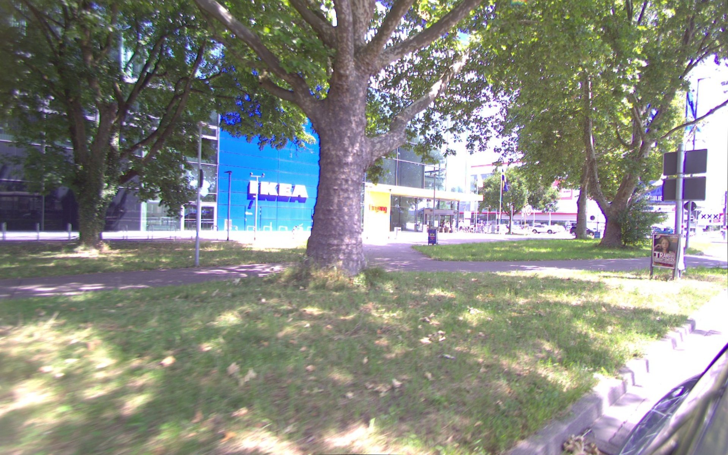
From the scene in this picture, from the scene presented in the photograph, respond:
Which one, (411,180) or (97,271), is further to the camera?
(411,180)

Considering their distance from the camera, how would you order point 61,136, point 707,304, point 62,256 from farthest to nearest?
point 61,136 > point 62,256 > point 707,304

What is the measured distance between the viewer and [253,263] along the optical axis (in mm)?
13323

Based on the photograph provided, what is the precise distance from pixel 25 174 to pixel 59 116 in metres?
2.77

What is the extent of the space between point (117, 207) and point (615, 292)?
28620 mm

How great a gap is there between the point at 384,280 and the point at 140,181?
1515cm

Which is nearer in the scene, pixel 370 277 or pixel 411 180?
pixel 370 277

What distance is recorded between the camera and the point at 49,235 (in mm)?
20992

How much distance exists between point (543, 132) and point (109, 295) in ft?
67.7

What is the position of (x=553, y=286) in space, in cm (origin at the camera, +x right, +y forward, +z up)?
(406, 787, -126)

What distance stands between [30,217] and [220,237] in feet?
36.4

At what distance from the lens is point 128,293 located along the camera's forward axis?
6831 millimetres

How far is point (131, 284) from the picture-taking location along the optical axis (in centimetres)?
840

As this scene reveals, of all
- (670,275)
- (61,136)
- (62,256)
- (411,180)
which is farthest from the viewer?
(411,180)

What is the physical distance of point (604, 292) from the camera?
7195 mm

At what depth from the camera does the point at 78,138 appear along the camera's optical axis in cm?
1578

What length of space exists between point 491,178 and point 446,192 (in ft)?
69.9

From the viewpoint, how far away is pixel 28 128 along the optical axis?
1683 centimetres

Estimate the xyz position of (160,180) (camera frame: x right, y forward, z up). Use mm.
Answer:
(-8925, 16869, 1853)

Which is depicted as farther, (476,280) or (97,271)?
(97,271)

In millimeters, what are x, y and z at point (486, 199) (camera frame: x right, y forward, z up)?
(21048, 62361, 3805)

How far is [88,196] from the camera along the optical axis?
52.1 feet

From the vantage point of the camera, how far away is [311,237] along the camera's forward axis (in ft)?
25.1
